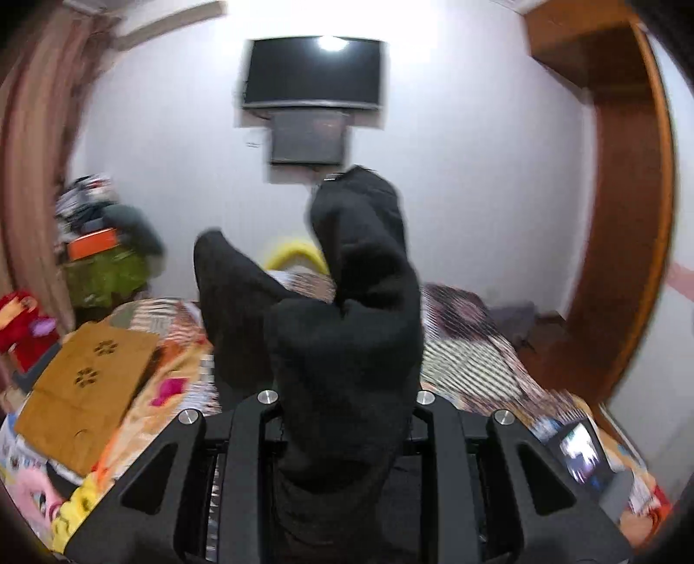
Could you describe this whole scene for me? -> This is a cluttered bedroom with patterned bedding, pale walls and a screen mounted high up. A dark piece of fabric rises in front of the camera between black gripper parts. A brown board, a pile of belongings and a curtain are on the left, with brown woodwork on the right.
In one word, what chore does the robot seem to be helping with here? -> Laundry
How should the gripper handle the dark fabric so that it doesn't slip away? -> Pinch a thick fold of the cloth firmly and move it slowly.
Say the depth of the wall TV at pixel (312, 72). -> approx. 1.01 m
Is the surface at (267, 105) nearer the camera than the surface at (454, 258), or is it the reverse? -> the surface at (267, 105)
